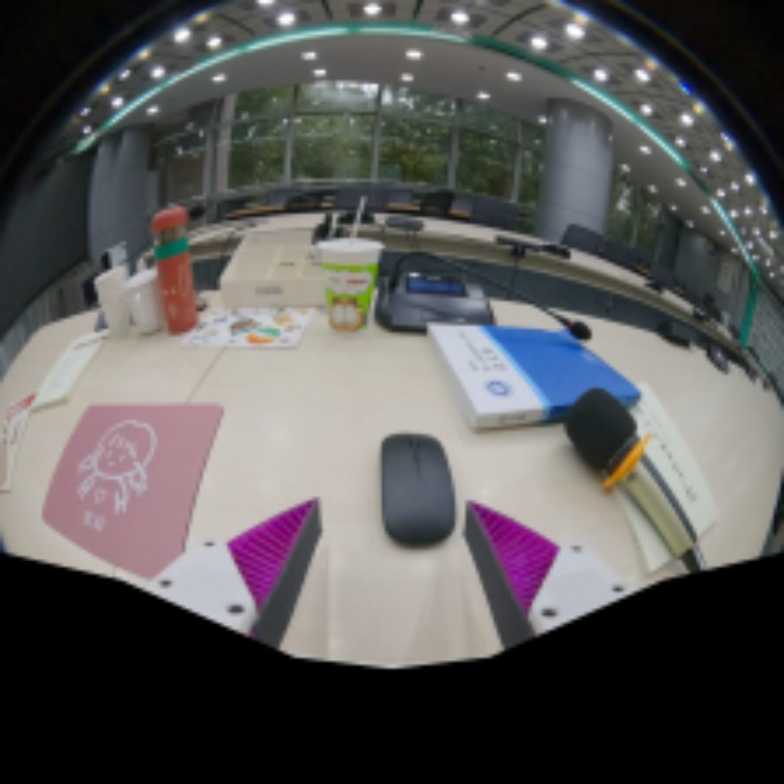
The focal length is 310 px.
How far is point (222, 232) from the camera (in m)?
1.40
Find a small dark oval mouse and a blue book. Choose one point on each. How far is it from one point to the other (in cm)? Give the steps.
Small dark oval mouse: pixel (418, 495), depth: about 21.9 cm
Blue book: pixel (502, 376), depth: about 35.4 cm
Difference in the image plane: about 14.8 cm
Depth difference = 35.4 - 21.9 = 13.5 cm
Total distance = sqrt(difference in the image plane^2 + depth difference^2) = sqrt(14.8^2 + 13.5^2) = 20.0 cm
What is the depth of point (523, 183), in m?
4.04
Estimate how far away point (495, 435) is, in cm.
31.1
